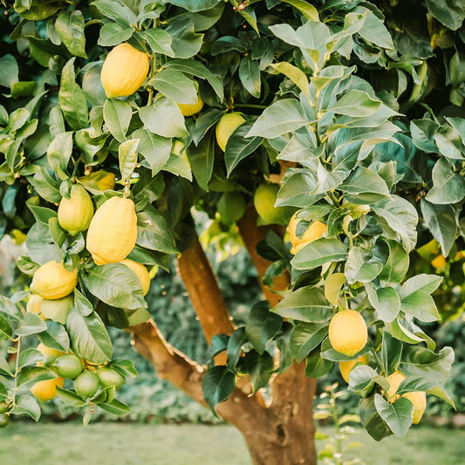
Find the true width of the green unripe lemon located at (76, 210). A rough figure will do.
5 cm
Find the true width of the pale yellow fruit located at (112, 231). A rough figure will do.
6 cm
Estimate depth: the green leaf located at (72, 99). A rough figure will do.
125 cm
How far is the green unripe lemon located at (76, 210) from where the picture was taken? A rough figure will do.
122 cm
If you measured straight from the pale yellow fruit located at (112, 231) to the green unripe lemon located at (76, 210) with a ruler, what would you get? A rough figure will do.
8 cm
